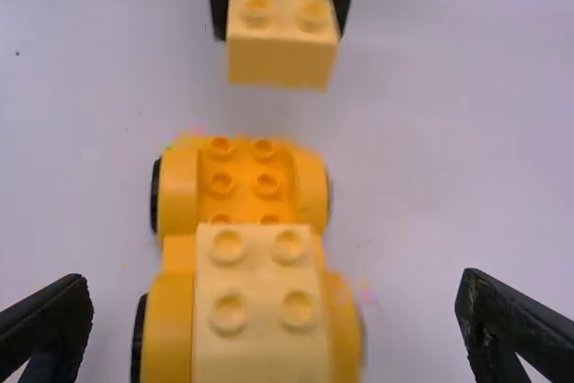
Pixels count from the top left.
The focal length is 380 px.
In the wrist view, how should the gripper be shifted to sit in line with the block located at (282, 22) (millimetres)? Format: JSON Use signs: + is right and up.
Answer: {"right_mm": 3, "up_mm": 58}
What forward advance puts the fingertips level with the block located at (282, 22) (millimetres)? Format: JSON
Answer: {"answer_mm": 49}
